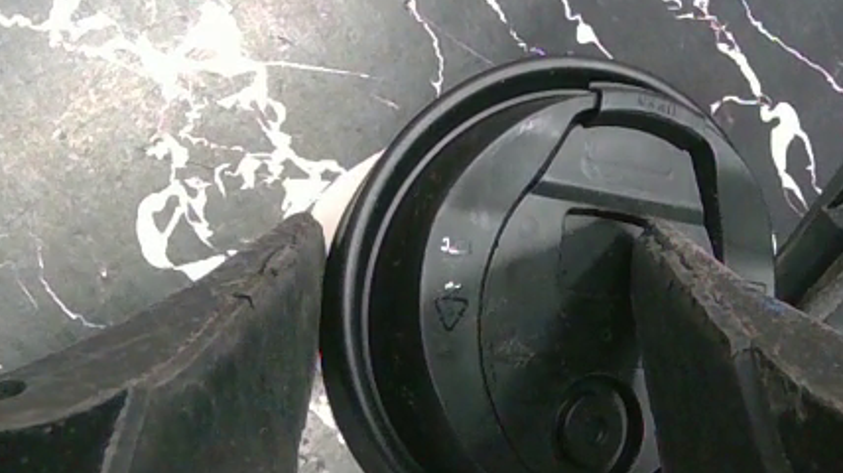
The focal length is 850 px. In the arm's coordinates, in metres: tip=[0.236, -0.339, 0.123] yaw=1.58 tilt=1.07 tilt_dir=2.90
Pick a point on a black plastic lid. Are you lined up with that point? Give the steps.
Black plastic lid: at (483, 373)
Going straight down, the gripper lands at: (475, 235)
Offset right in the picture ≈ -0.004 m
Offset up in the picture ≈ -0.022 m
Picture right, in the arm's axes = (cos(yaw), sin(yaw)) = (cos(1.58), sin(1.58)) = (-0.009, 1.000)
Picture up, in the arm's axes = (-sin(yaw), cos(yaw)) = (-1.000, -0.009)
Move = offset right × picture right + offset up × picture up = -0.004 × (-0.009, 1.000) + (-0.022) × (-1.000, -0.009) = (0.022, -0.004) m
Target = tip + move = (0.236, -0.339) + (0.022, -0.004) = (0.258, -0.343) m
Length of the move = √(0.022² + (-0.004)²) = 0.022 m
Lined up (within 0.02 m)? 0.022 ≥ 0.02, so no
